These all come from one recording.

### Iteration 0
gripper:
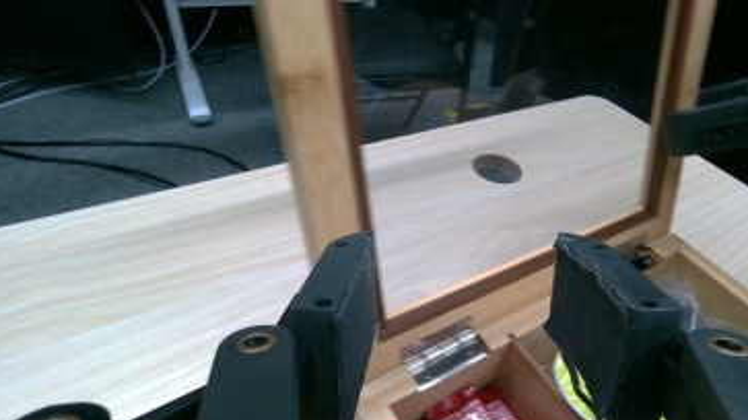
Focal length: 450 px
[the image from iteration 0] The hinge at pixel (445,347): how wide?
1.9 cm.

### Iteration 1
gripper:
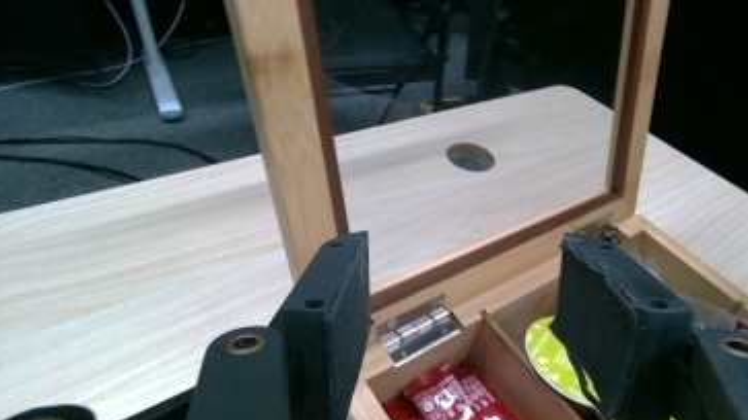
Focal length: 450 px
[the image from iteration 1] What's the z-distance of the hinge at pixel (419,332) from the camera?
20.7 cm.
